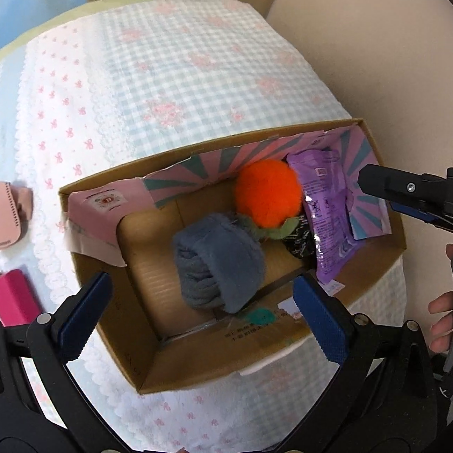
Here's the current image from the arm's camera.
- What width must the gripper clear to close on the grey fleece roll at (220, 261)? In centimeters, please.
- 7.0 cm
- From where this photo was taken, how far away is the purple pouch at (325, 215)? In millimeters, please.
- 208 mm
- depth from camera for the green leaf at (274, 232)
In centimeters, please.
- 19.2 cm
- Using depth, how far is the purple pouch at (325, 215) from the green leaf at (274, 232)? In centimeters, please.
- 7.0 cm
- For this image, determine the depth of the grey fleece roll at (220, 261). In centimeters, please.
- 15.8 cm
